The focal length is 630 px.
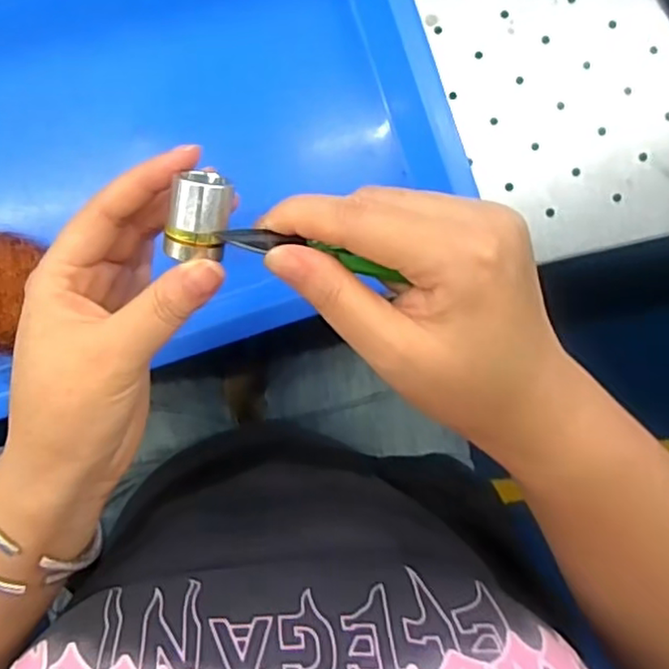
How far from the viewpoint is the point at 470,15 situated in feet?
1.198

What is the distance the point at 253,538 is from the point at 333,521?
4.7 centimetres

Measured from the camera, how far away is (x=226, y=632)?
25.4 centimetres

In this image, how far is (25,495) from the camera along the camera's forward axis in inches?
9.00

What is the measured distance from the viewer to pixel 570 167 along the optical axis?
1.266 ft

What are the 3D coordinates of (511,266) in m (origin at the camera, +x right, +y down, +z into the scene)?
(0.053, -0.024, 0.214)

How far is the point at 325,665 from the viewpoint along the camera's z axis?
25.0cm

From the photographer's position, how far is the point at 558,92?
14.97 inches

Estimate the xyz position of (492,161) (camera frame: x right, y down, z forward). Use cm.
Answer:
(8.6, -10.4, 37.8)

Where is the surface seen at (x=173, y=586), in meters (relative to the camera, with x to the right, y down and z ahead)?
(-0.071, 0.103, 0.271)

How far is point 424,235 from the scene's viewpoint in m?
0.208

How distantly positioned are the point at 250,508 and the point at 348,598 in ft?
0.334

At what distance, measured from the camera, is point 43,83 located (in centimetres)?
35.2

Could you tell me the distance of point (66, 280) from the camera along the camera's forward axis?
0.722 feet
